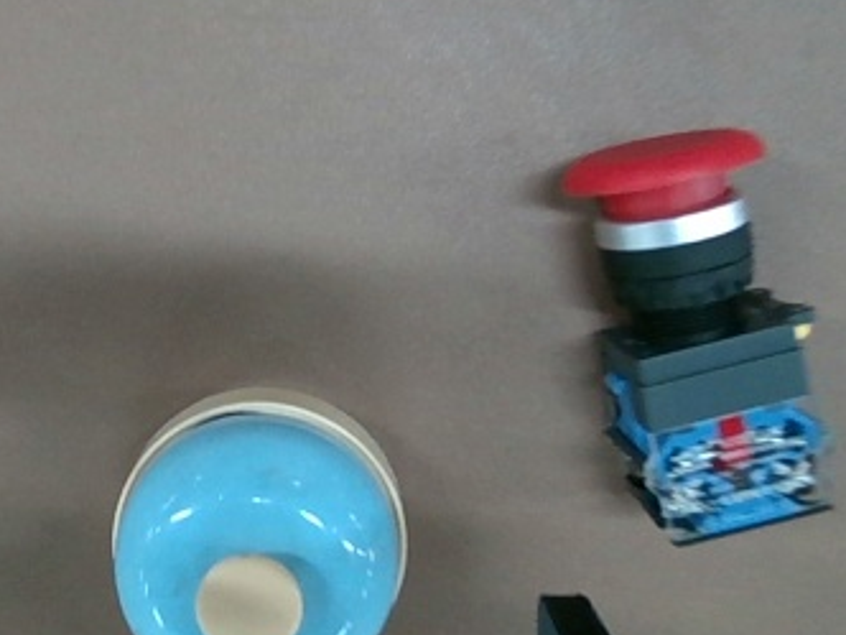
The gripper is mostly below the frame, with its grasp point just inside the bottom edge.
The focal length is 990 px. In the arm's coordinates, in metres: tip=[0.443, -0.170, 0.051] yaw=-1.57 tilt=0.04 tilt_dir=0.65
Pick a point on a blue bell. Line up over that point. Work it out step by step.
Blue bell: at (261, 554)
Going straight down, the gripper lands at: (254, 570)
Offset right in the picture ≈ 0.001 m
Offset up in the picture ≈ 0.001 m
Picture right, in the arm's axes = (cos(yaw), sin(yaw)) = (cos(-1.57), sin(-1.57)) = (0.001, -1.000)
Picture up, in the arm's axes = (-sin(yaw), cos(yaw)) = (1.000, 0.001)
Move = offset right × picture right + offset up × picture up = 0.001 × (0.001, -1.000) + 0.001 × (1.000, 0.001) = (0.001, -0.001) m
Goal = tip + move = (0.443, -0.170) + (0.001, -0.001) = (0.444, -0.171) m
Length of the move = √(0.001² + (-0.001)²) = 0.001 m
Lined up before moving (within 0.02 m)? 0.001 < 0.02, so yes
